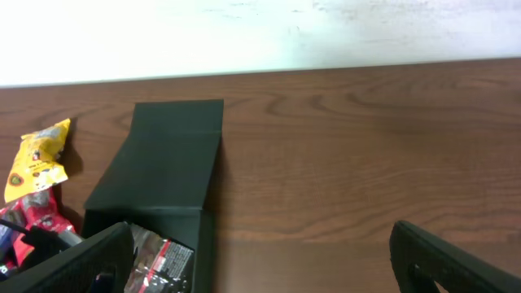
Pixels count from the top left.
Where does the lid sit, left or right, with respect to the gripper?
Answer: left
How far ahead of the fingertips, along the approach axis, is the lid? (in millimetres)
Answer: 333 mm
